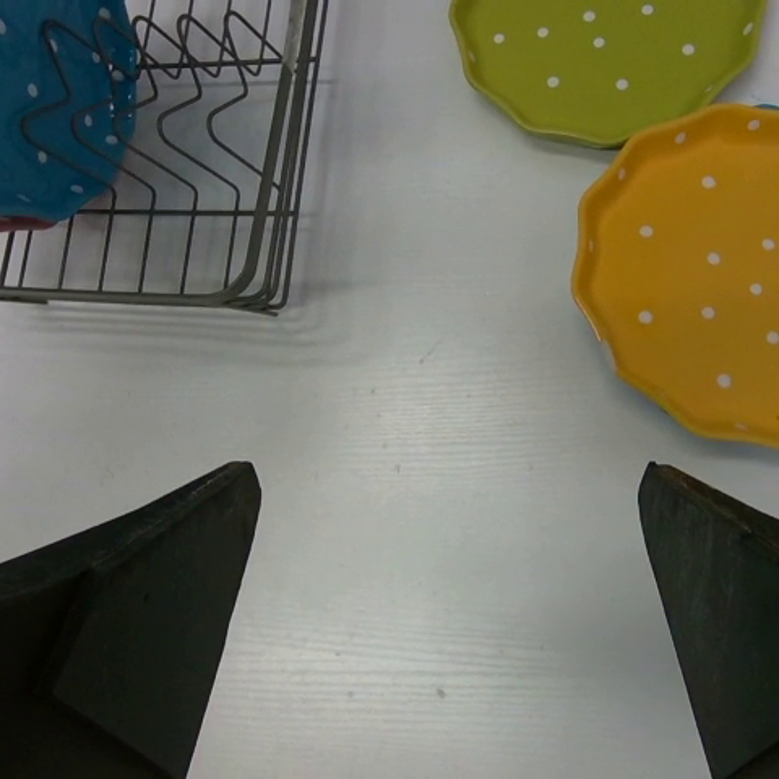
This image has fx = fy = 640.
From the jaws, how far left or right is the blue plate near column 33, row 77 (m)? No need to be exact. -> Left: 0.24 m
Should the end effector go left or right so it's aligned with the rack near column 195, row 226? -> Left
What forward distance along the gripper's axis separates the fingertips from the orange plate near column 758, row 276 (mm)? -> ~191 mm
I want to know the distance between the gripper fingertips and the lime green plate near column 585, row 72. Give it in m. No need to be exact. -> ~0.35 m
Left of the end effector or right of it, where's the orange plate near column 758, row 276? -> Right
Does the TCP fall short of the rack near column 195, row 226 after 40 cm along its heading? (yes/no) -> No
